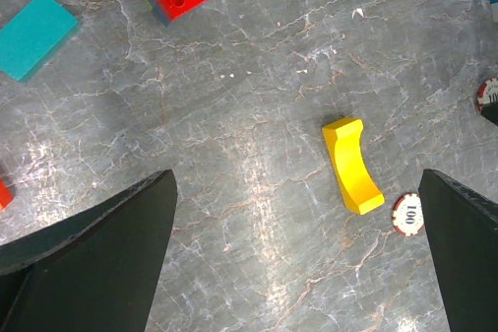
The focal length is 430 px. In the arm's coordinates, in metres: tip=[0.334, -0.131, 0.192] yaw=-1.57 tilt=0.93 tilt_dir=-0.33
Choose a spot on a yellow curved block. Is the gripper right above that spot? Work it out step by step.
Yellow curved block: at (341, 133)
Spot straight below the gripper: (203, 145)
Gap right in the picture ~ 0.104 m
Gap up in the picture ~ 0.008 m
Picture right, in the arm's axes = (cos(yaw), sin(yaw)) = (cos(-1.57), sin(-1.57)) = (0.001, -1.000)
Picture up, in the arm's axes = (-sin(yaw), cos(yaw)) = (1.000, 0.001)
Move = gap right * picture right + gap up * picture up = 0.104 * (0.001, -1.000) + 0.008 * (1.000, 0.001) = (0.008, -0.104) m
Goal = tip + move = (0.334, -0.131) + (0.008, -0.104) = (0.342, -0.235) m
Length of the move = sqrt(0.008**2 + (-0.104)**2) = 0.104 m
Lined up (within 0.02 m)? 0.104 >= 0.02, so no
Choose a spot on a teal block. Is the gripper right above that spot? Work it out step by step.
Teal block: at (28, 40)
Spot straight below the gripper: (203, 145)
Gap right in the picture ~ -0.106 m
Gap up in the picture ~ 0.066 m
Picture right, in the arm's axes = (cos(yaw), sin(yaw)) = (cos(-1.57), sin(-1.57)) = (0.001, -1.000)
Picture up, in the arm's axes = (-sin(yaw), cos(yaw)) = (1.000, 0.001)
Move = gap right * picture right + gap up * picture up = -0.106 * (0.001, -1.000) + 0.066 * (1.000, 0.001) = (0.066, 0.106) m
Goal = tip + move = (0.334, -0.131) + (0.066, 0.106) = (0.400, -0.025) m
Length of the move = sqrt(0.066**2 + 0.106**2) = 0.125 m
Lined up (within 0.02 m)? 0.125 >= 0.02, so no
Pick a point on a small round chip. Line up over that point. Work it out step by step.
Small round chip: at (407, 215)
Spot straight below the gripper: (203, 145)
Gap right in the picture ~ 0.188 m
Gap up in the picture ~ -0.071 m
Picture right, in the arm's axes = (cos(yaw), sin(yaw)) = (cos(-1.57), sin(-1.57)) = (0.001, -1.000)
Picture up, in the arm's axes = (-sin(yaw), cos(yaw)) = (1.000, 0.001)
Move = gap right * picture right + gap up * picture up = 0.188 * (0.001, -1.000) + (-0.071) * (1.000, 0.001) = (-0.071, -0.188) m
Goal = tip + move = (0.334, -0.131) + (-0.071, -0.188) = (0.263, -0.319) m
Length of the move = sqrt((-0.071)**2 + (-0.188)**2) = 0.201 m
Lined up to begin with (within 0.02 m)? 0.201 >= 0.02, so no
